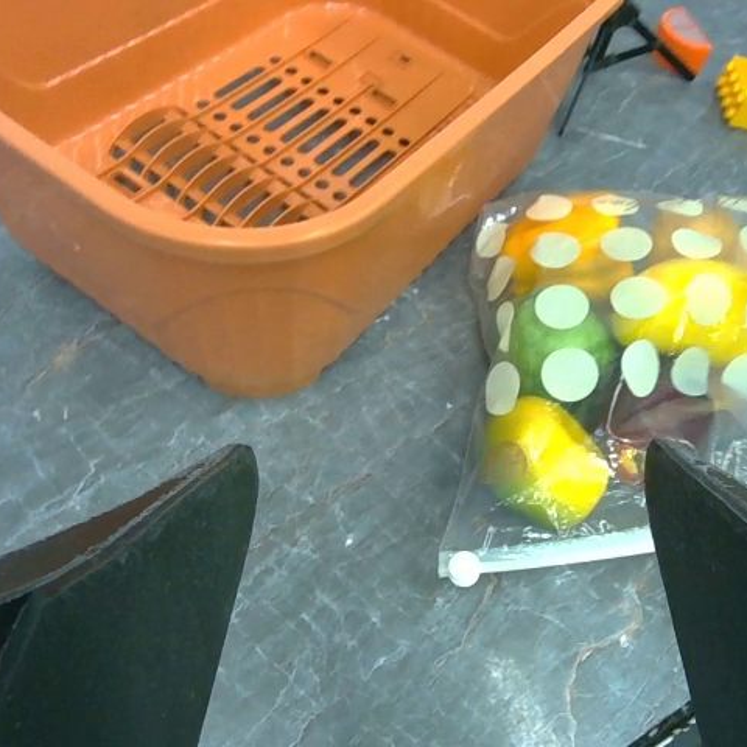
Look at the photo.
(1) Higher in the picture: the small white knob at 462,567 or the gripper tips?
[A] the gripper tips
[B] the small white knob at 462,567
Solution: [A] the gripper tips
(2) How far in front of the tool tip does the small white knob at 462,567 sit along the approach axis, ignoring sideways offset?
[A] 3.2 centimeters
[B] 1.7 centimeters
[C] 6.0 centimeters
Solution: [C] 6.0 centimeters
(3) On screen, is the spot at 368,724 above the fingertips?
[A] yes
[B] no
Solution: [B] no
